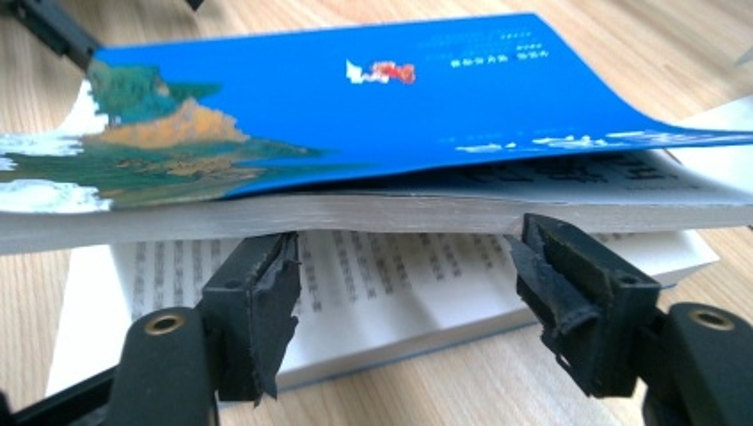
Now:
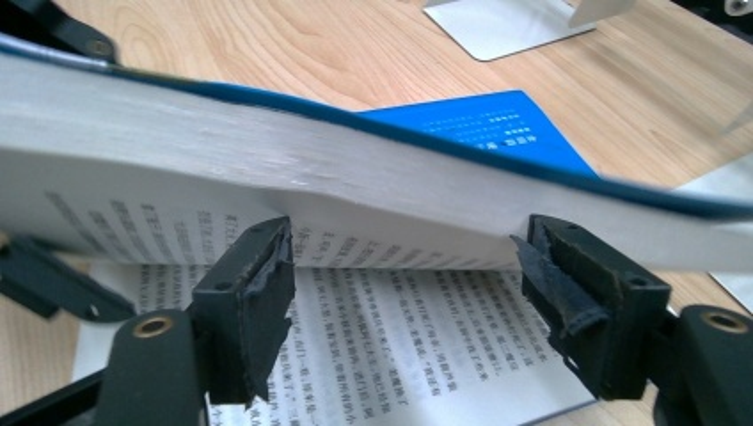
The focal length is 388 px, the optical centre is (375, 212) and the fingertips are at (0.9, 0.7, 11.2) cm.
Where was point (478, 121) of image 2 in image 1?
[489, 37]
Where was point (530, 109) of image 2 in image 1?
[543, 31]
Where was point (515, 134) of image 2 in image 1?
[527, 49]
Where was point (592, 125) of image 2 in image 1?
[604, 58]
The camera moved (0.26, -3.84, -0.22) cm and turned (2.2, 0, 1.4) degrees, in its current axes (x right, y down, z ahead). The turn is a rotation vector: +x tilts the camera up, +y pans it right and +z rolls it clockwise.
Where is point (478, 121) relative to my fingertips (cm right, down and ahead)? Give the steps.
Match in image 1: (489, 37)
Lens distortion: small
Corrected for the turn = (489, 37) rotated by (-2.2, 0, -1.4) degrees = (483, 52)
Parallax in y = 52 - 121 = -69 px
Pixels from centre = 52 - 212 = -160 px
Depth = (focal length * move down - pixels from centre * move ahead) / parallax = (388 * (-3.84) - (-160) * (-0.22)) / (-69) = (-1489.92 - 35.2) / (-69) = -1525.12 / (-69) = 22.1 cm
Right of the camera = (x - centre x) * depth / focal length = (478 - 375) * 22.1 / 388 = 5.9 cm
Down from the camera = (y - centre y) * depth / focal length = (121 - 212) * 22.1 / 388 = -5.2 cm
From the fingertips = (right, down, depth) - fingertips = (5.9, -5.2, 22.1) - (0.9, 0.7, 11.2) = (5.0, -5.9, 10.9) cm
Between the fingers? no
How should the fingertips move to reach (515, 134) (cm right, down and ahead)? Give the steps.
Match in image 1: (527, 49)
Lens distortion: small
Corrected for the turn = (527, 49) rotated by (-2.2, 0, -1.4) degrees = (521, 63)
Parallax in y = 63 - 134 = -71 px
Pixels from centre = 63 - 212 = -149 px
Depth = (focal length * move down - pixels from centre * move ahead) / parallax = (388 * (-3.84) - (-149) * (-0.22)) / (-71) = (-1489.92 - 32.78) / (-71) = -1522.7 / (-71) = 21.4 cm
Right of the camera = (x - centre x) * depth / focal length = (515 - 375) * 21.4 / 388 = 7.7 cm
Down from the camera = (y - centre y) * depth / focal length = (134 - 212) * 21.4 / 388 = -4.3 cm
From the fingertips = (right, down, depth) - fingertips = (7.7, -4.3, 21.4) - (0.9, 0.7, 11.2) = (6.8, -5.0, 10.2) cm
Between the fingers? no
